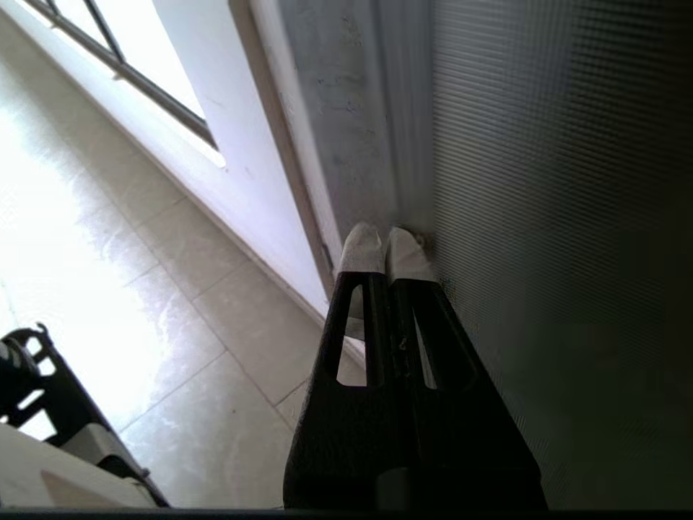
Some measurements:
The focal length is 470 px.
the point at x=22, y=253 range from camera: 88.6 inches
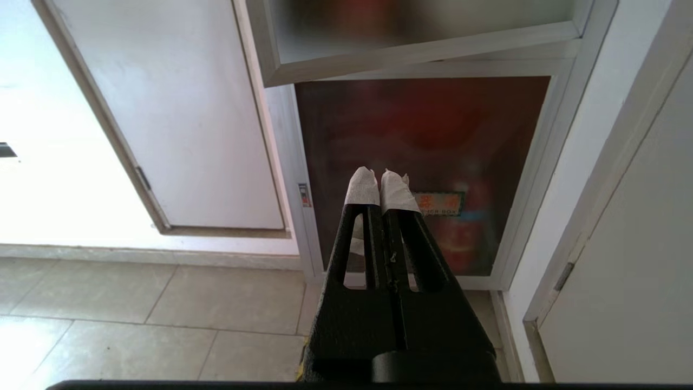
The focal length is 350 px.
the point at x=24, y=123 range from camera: 46.8 inches
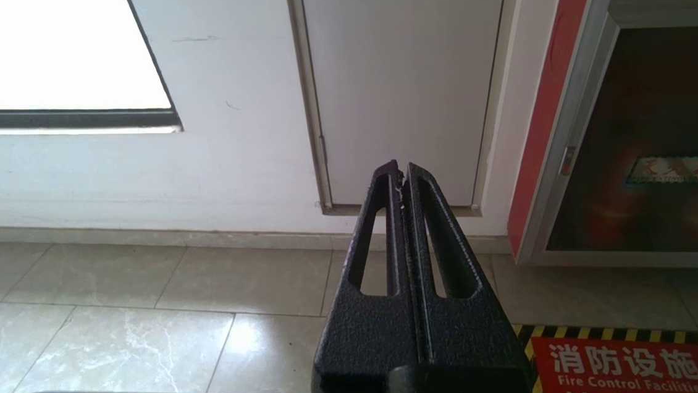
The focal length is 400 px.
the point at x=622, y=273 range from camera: 54.2 inches
